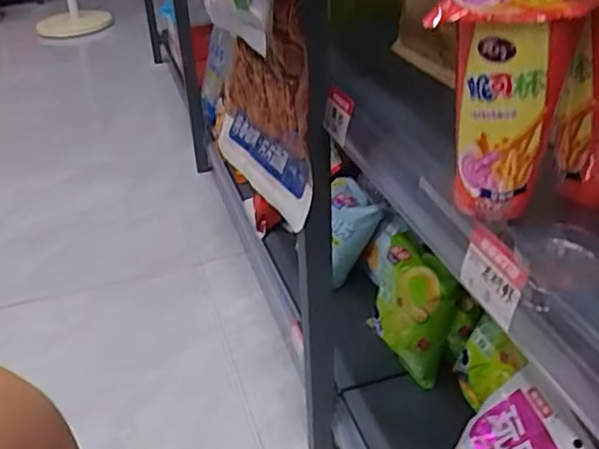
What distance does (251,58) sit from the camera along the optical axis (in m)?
0.59

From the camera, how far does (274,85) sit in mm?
548

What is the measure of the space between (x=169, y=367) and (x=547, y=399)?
0.64 metres

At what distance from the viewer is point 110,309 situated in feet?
3.81

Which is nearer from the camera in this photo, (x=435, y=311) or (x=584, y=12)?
(x=584, y=12)

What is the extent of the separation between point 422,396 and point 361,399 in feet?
0.25

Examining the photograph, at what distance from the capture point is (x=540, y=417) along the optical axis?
0.56m

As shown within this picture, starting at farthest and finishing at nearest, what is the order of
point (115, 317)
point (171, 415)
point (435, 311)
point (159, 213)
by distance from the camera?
point (159, 213)
point (115, 317)
point (171, 415)
point (435, 311)

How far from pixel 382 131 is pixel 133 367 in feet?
2.23

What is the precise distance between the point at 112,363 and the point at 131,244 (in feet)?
1.39

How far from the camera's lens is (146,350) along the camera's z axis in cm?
108.2

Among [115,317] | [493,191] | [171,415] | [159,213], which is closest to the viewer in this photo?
[493,191]

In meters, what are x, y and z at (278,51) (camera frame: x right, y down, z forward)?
(-0.018, -0.143, 0.524)

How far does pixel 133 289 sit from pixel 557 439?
85.0 cm

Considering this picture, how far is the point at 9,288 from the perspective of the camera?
149.7cm

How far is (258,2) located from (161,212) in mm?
1068

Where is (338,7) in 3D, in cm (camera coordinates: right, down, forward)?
(4.5, -25.5, 75.0)

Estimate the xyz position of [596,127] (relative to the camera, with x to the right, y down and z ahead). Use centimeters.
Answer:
(15.5, -5.1, 34.3)

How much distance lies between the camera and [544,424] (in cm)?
56.1

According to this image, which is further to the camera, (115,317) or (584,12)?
(115,317)

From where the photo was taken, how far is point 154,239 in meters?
1.39

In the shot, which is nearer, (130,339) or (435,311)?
(435,311)

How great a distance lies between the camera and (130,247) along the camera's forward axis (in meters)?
1.42
